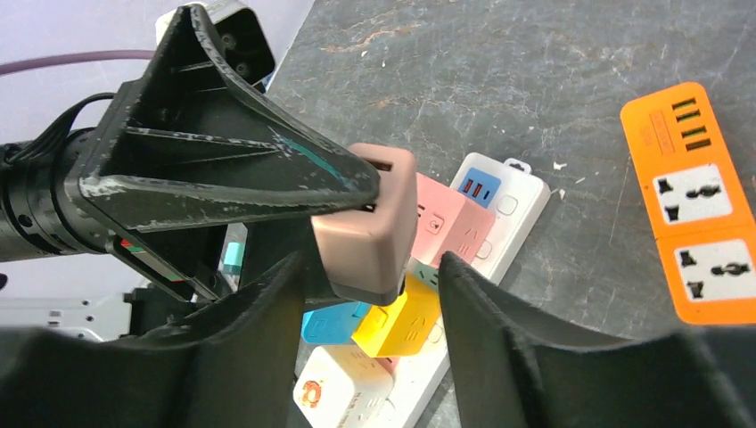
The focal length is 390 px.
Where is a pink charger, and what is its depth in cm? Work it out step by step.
Location: (455, 222)
Opposite edges: (422, 263), (458, 192)
Size in the image = sqrt((458 - 422)**2 + (263 - 192)**2) = 80 px
Actual size ~ 5.9 cm
Distance from the camera = focal length * actual size / size in the image = 390 * 5.9 / 80 = 28.8 cm
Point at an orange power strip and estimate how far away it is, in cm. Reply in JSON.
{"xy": [691, 189], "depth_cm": 24.6}
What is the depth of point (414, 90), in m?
0.452
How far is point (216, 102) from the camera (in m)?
0.142
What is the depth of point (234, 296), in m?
0.099
